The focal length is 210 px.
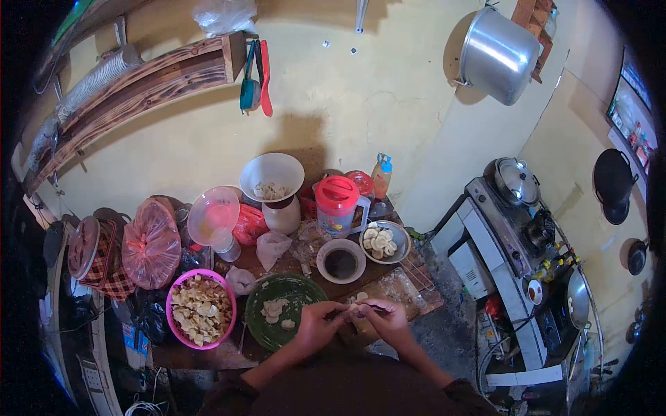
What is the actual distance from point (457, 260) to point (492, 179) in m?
0.76

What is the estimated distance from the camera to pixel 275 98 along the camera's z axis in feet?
1.70

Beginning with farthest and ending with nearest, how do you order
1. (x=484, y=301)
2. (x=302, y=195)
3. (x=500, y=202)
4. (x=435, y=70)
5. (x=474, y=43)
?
1. (x=484, y=301)
2. (x=500, y=202)
3. (x=302, y=195)
4. (x=435, y=70)
5. (x=474, y=43)

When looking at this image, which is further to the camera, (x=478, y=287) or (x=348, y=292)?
(x=478, y=287)

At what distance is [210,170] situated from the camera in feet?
2.08

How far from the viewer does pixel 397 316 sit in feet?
1.07

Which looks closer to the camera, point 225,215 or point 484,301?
point 225,215

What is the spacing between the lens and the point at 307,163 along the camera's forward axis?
75.9 centimetres

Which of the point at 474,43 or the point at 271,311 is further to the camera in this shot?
the point at 271,311

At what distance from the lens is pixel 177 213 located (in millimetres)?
655

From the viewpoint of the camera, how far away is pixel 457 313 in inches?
53.88

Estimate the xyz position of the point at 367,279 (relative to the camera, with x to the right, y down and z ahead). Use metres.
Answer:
(0.101, 0.257, 0.678)

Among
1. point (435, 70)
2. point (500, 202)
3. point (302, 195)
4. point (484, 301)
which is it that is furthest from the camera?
point (484, 301)

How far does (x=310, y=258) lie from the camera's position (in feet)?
2.32

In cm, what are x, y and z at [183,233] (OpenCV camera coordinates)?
(-55.6, 11.1, 62.2)

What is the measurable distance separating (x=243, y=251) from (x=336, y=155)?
19.56 inches

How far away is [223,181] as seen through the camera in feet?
2.19

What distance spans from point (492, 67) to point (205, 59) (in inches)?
28.47

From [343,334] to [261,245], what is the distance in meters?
0.39

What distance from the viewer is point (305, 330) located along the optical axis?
330 millimetres

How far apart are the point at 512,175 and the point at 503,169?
8.0cm

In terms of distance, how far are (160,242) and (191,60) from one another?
1.758ft

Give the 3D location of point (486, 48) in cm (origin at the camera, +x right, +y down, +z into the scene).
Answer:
(40.5, -42.0, 35.6)
